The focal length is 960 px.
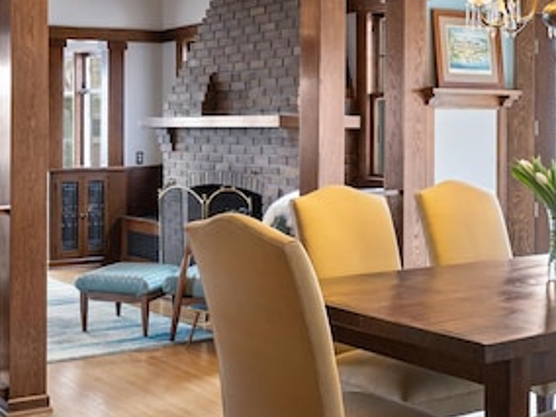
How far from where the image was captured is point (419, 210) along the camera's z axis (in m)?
3.97

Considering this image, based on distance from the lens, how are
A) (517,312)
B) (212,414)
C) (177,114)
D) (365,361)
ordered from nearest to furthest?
(517,312) → (365,361) → (212,414) → (177,114)

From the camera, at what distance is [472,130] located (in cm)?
584

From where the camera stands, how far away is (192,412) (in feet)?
14.3

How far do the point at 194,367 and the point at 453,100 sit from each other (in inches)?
85.3

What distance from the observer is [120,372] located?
5.05 meters

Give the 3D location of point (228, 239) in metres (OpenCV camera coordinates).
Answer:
(-0.13, 0.08, 2.48)

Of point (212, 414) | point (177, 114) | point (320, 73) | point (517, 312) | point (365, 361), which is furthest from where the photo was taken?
point (177, 114)

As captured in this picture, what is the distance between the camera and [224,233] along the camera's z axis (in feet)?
8.16

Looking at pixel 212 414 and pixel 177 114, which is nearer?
pixel 212 414

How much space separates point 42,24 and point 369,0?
10.5ft

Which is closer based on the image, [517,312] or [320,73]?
[517,312]

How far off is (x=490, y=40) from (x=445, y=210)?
7.26 feet

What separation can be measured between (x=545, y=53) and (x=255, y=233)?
13.5ft

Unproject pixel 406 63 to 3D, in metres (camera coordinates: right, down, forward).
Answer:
(0.74, -0.83, 5.53)

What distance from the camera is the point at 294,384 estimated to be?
7.91 feet

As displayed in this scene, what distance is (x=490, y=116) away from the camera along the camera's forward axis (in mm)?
5905

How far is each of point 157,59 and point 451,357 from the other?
7.29 meters

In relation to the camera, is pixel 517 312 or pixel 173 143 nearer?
pixel 517 312

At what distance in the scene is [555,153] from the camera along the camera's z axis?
607 centimetres

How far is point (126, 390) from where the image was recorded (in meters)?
4.70

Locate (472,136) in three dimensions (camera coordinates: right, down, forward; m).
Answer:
(1.17, -0.44, 5.84)

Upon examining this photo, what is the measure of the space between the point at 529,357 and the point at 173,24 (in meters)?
7.19
